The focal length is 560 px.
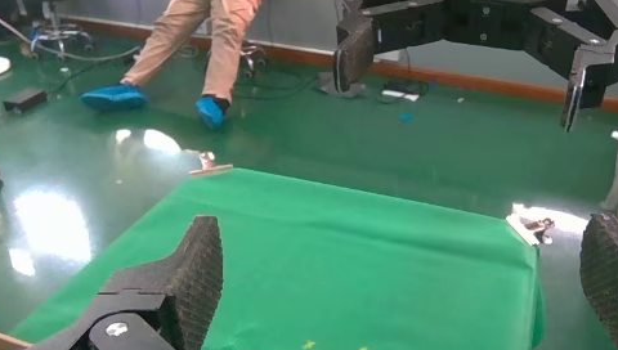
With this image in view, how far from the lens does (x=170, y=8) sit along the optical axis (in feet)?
10.317

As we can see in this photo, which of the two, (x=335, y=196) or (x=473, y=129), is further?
(x=473, y=129)

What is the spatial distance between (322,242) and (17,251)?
163.9 cm

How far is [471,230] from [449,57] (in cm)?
257.7

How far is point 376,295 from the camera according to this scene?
2.356ft

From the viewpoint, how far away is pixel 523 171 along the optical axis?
238.3 cm

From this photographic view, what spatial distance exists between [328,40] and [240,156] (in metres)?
1.236

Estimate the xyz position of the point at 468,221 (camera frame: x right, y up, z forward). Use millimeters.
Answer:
(249, -73, 851)

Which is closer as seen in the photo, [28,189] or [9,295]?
[9,295]

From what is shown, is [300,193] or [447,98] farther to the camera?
[447,98]

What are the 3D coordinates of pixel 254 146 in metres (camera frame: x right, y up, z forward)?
(-0.247, 0.133, 2.684)

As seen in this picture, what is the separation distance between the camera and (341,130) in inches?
109.97

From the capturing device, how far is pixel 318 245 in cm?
81.5

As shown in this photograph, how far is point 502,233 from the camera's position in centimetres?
82.3

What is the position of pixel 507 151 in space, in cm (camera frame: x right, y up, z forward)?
(93.7, 11.3, 255.8)

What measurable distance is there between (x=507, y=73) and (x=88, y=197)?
2.239 metres

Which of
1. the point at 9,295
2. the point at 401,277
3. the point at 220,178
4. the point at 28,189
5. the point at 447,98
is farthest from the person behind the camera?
the point at 447,98

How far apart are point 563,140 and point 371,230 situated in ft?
7.007

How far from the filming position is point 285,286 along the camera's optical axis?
2.433 ft

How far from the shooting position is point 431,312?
689 millimetres

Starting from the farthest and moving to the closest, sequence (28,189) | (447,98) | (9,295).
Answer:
1. (447,98)
2. (28,189)
3. (9,295)

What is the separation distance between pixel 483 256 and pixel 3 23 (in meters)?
3.961

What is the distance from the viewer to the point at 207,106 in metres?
2.803
